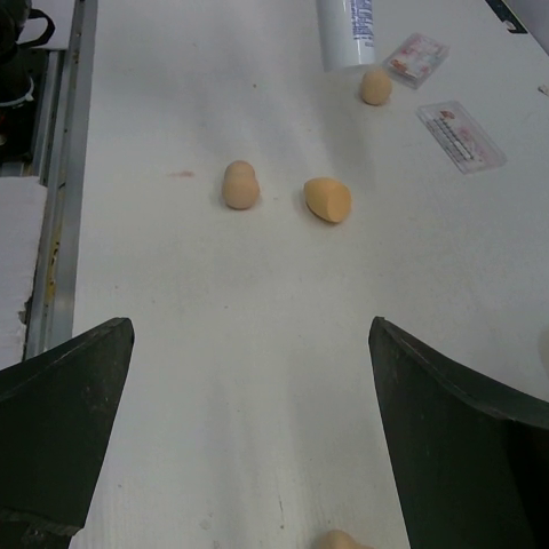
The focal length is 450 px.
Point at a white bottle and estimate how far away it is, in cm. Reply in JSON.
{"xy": [345, 20], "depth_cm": 35.6}
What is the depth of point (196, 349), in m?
0.39
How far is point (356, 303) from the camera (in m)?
0.43
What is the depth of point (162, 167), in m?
0.50
